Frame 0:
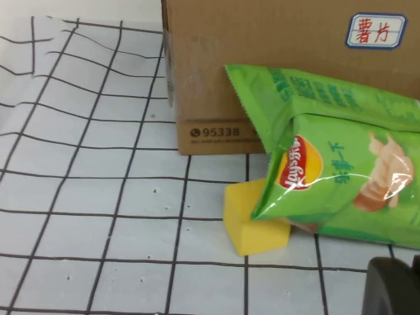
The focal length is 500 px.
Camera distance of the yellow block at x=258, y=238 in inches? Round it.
13
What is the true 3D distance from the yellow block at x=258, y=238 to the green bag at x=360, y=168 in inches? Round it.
3
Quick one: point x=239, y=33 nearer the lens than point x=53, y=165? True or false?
True
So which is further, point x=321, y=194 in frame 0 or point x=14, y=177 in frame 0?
point x=14, y=177 in frame 0
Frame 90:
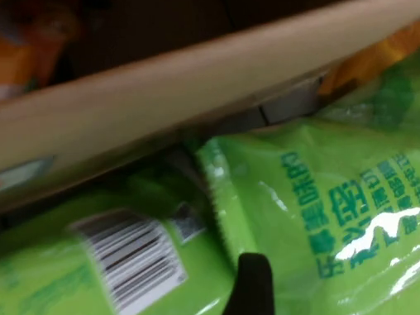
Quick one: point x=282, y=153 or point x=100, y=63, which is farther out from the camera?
point x=100, y=63
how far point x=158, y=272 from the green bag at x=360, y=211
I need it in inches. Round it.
3
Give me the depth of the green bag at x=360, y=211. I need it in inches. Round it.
8
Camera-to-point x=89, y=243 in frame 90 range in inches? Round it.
7
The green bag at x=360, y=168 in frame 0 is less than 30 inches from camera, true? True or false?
True
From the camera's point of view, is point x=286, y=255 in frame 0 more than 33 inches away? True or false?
False
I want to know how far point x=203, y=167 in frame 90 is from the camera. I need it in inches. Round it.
7
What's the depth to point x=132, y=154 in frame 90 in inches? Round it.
8
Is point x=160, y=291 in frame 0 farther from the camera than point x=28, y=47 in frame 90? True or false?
True
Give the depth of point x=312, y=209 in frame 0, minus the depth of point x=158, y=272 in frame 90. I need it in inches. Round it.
4
